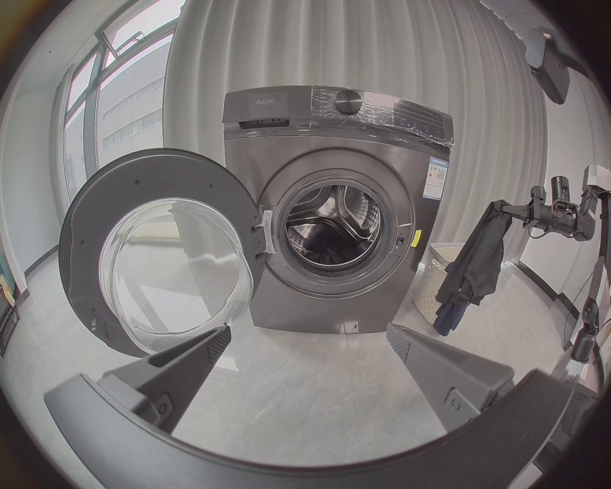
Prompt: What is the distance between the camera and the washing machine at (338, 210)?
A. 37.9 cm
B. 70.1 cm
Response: B.

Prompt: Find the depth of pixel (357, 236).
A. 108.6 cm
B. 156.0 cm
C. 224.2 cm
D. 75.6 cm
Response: D.

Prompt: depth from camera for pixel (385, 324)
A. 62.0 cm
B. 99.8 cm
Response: A.

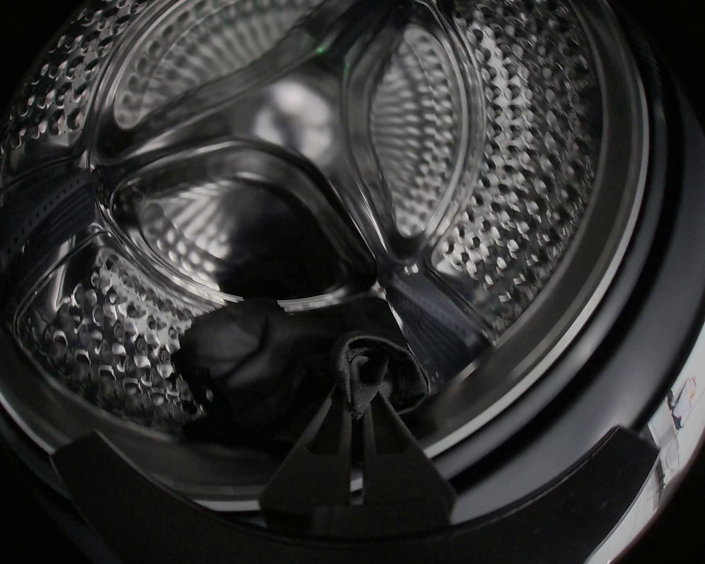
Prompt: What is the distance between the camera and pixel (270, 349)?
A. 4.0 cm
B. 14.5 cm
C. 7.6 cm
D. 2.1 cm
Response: B.

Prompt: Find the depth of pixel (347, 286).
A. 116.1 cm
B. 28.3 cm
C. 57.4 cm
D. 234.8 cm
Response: B.

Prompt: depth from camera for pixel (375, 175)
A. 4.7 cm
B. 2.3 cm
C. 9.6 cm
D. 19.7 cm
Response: D.

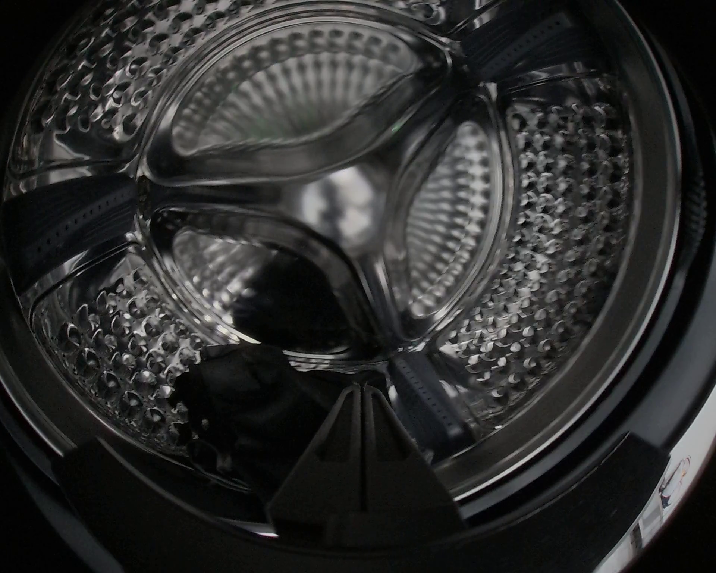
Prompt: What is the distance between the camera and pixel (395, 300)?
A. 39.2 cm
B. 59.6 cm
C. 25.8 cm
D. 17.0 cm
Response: C.

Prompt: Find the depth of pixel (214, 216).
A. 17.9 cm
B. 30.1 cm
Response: A.

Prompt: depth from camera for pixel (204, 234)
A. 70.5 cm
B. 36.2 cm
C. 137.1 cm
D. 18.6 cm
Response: D.

